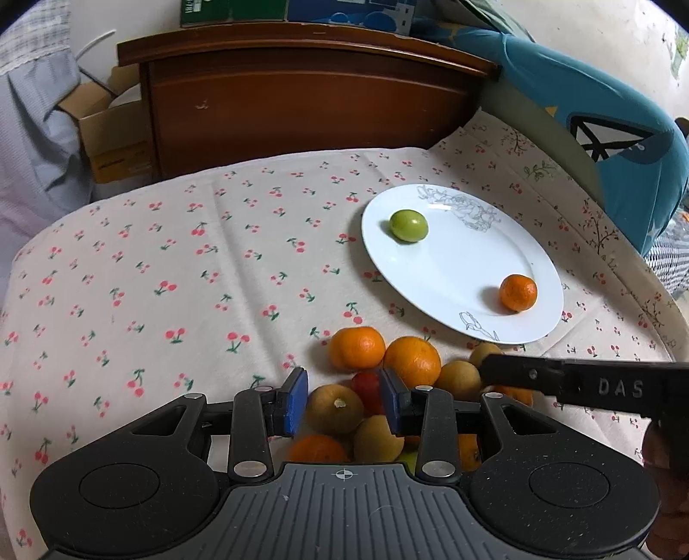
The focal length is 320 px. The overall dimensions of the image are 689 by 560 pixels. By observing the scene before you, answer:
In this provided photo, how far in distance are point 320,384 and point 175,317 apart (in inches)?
4.27

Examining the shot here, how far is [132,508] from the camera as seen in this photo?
41 millimetres

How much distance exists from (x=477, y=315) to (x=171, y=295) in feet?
0.739

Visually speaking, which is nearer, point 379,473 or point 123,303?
point 379,473

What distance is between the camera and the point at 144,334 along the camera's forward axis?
18.4 cm

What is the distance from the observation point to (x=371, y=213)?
0.277 m

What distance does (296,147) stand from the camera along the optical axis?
1.250ft

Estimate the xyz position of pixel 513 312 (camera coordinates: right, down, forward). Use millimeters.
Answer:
(138, 13, 239)

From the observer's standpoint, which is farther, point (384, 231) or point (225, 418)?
point (384, 231)

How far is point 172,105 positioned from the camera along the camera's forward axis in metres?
0.277

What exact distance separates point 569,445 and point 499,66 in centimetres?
49.0

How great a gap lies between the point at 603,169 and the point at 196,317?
415 mm

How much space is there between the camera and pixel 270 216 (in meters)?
0.276

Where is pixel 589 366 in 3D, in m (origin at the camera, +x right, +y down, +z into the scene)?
(0.096, 0.027, 0.097)

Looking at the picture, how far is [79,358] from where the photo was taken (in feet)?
0.523

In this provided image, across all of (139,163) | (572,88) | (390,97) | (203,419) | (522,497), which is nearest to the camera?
(522,497)

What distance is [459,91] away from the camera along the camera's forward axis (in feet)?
1.224

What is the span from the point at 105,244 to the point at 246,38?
0.810 feet

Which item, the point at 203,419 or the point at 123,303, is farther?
the point at 123,303

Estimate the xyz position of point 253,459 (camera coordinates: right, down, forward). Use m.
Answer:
(-0.021, 0.037, 0.064)

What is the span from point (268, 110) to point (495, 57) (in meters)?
0.339

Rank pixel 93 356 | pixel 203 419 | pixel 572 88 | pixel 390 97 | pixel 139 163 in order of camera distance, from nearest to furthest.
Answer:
pixel 203 419
pixel 93 356
pixel 572 88
pixel 390 97
pixel 139 163

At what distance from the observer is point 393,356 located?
17.9cm
